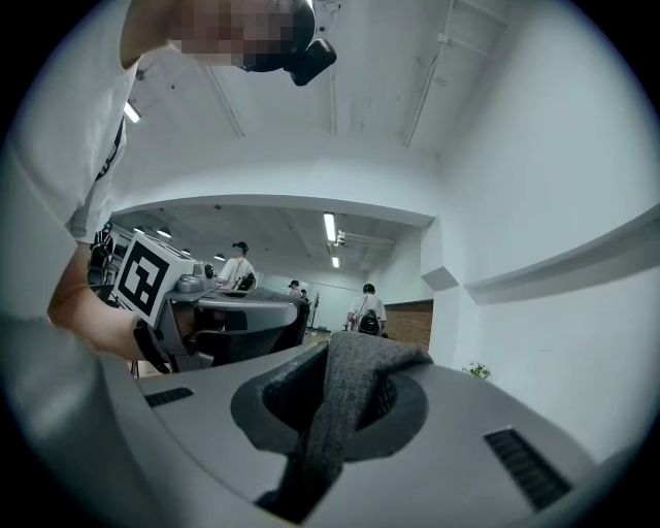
> How far into the scene is pixel (272,255), counting from the camera?
6.25 meters
> How far into the scene is pixel (334,167), counting from the camera?
1.73 meters
> How far into the scene is pixel (390,289), counting from the camera?
3.52 meters
> How far into the scene is pixel (415,178), counting from the camera?
1.61 meters
> How far into the scene is pixel (447,154), counting from the camera?
1.45 meters
> How far into the scene is pixel (342,137), counting from the camera?
1.90 meters
> Q: distance between pixel (360,275) and pixel (342,137)?
4.71 meters
